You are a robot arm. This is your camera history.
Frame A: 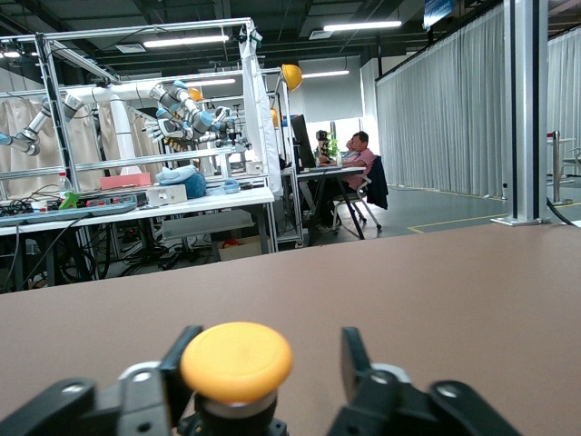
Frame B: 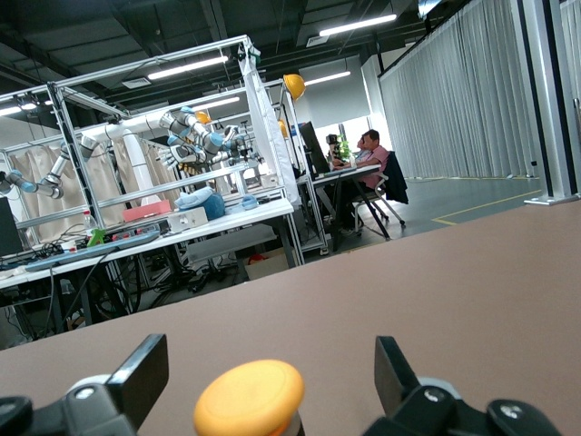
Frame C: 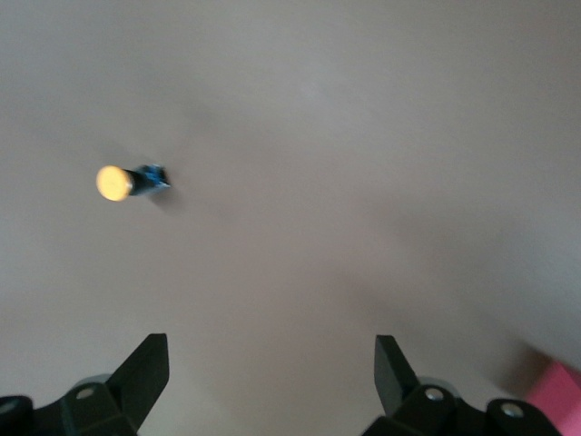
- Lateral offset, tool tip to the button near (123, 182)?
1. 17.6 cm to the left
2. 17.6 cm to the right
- 1. 17.6 cm to the left
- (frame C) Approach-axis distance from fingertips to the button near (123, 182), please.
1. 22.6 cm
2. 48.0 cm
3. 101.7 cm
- 1. 22.6 cm
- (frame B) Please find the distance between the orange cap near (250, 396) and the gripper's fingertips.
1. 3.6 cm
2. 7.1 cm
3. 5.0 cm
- 3. 5.0 cm
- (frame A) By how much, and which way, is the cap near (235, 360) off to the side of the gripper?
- 0.9 cm to the left
